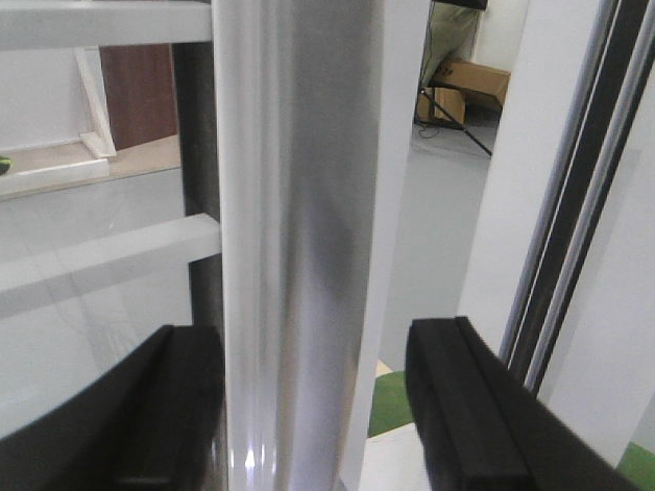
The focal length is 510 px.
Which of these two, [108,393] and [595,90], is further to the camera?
[595,90]

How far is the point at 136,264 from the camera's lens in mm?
210

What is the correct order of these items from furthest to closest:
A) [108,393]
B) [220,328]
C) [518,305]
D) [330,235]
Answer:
[518,305] > [220,328] > [330,235] > [108,393]

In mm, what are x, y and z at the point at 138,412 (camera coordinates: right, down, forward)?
(-31, 27, 85)

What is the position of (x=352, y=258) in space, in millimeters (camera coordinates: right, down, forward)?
(9, 5, 190)

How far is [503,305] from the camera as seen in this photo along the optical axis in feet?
1.37

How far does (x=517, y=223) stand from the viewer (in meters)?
0.39

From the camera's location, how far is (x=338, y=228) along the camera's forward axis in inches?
7.30

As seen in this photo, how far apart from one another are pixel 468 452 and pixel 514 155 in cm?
33.1

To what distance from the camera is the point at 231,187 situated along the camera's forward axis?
0.18 m

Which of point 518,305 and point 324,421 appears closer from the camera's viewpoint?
point 324,421

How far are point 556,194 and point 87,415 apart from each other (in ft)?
1.13

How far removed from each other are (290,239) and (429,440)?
11.1cm

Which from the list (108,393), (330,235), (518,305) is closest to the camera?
(108,393)

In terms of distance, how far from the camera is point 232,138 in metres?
0.17

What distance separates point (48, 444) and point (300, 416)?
17.3cm

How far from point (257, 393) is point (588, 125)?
0.26m

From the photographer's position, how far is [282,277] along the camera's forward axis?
7.97 inches

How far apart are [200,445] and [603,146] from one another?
1.044 ft

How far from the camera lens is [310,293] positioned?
0.20 m

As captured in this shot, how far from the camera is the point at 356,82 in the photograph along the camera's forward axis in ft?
0.52

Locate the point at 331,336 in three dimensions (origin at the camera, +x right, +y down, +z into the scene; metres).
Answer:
(0.001, 0.036, 0.209)

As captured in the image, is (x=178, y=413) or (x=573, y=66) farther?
(x=573, y=66)
